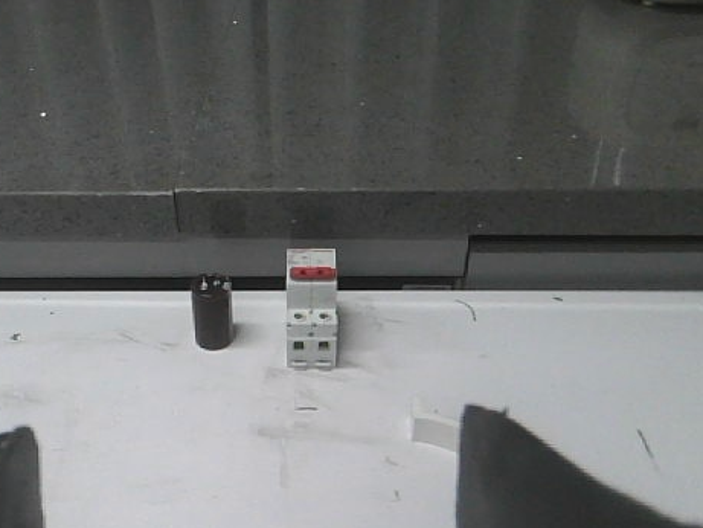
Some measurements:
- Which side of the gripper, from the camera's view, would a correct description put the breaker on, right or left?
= right
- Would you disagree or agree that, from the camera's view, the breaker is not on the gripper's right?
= disagree
